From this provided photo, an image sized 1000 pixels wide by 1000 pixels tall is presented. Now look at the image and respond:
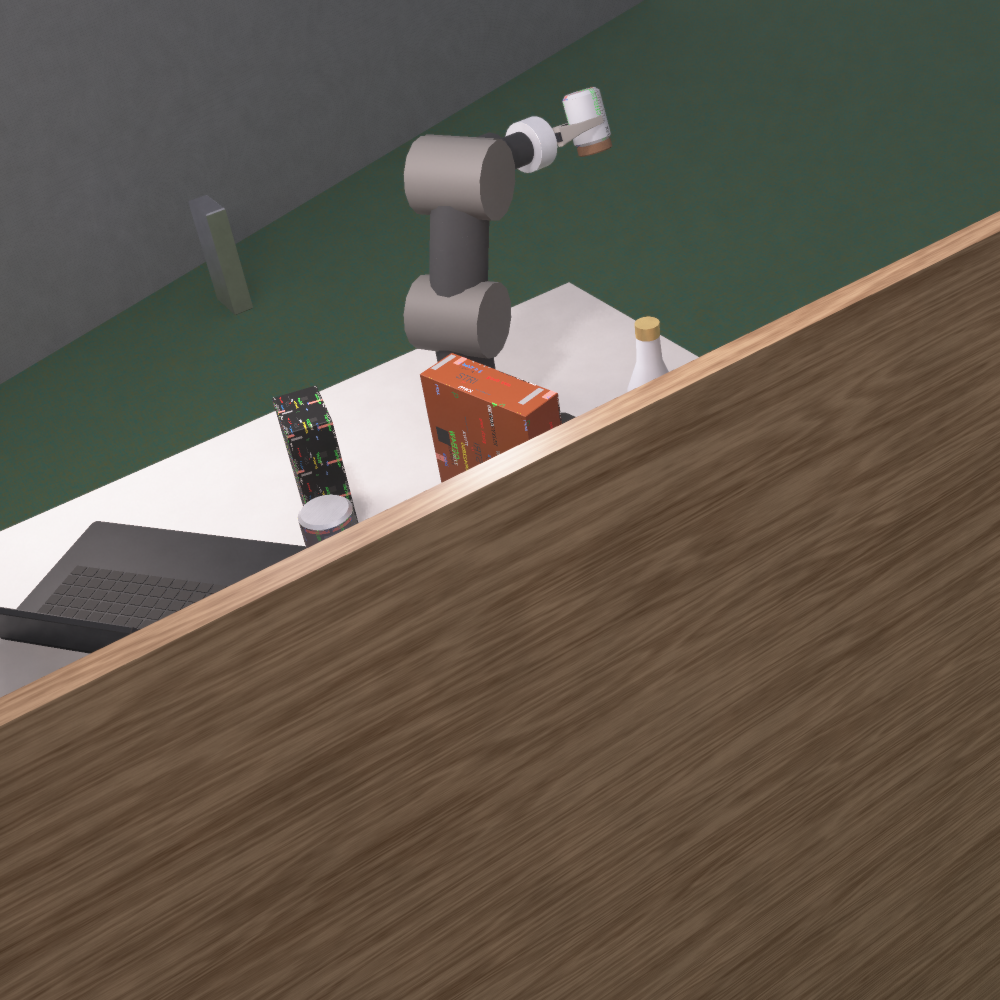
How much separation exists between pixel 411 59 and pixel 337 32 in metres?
0.425

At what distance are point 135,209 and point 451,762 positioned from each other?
12.236 feet

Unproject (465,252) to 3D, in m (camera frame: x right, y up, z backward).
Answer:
(-0.046, 0.327, -1.686)

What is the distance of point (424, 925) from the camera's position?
88.3cm

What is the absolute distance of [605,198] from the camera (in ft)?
14.609

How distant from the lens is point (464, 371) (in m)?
1.554

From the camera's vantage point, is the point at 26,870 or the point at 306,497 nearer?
the point at 26,870

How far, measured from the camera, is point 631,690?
88.8cm

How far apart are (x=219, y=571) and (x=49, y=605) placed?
0.711ft

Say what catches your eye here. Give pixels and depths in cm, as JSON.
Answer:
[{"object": "box", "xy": [312, 445], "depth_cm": 157.4}]

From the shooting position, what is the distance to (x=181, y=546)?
1672 mm

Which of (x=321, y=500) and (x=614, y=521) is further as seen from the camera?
(x=321, y=500)

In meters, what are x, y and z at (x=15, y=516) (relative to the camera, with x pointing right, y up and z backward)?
(-1.285, -0.044, -3.383)

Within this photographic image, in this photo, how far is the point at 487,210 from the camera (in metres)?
1.657

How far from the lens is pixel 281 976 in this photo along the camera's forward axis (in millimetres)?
824

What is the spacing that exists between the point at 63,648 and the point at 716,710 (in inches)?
36.05

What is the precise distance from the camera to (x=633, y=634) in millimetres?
860

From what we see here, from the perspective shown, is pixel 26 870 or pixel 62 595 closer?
pixel 26 870
